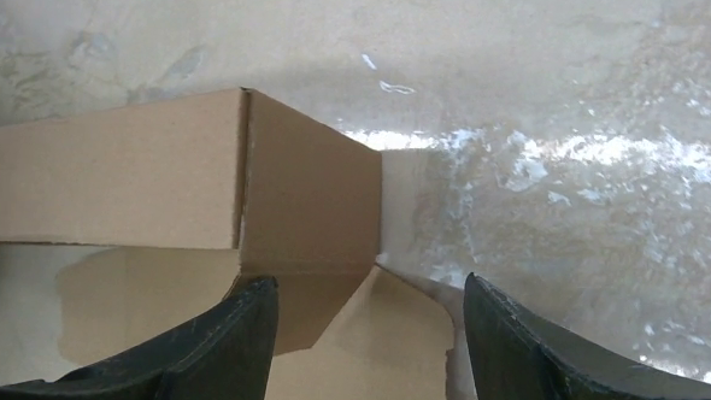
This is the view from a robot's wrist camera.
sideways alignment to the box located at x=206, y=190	4.7 centimetres to the left
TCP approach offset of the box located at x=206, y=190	1.4 centimetres
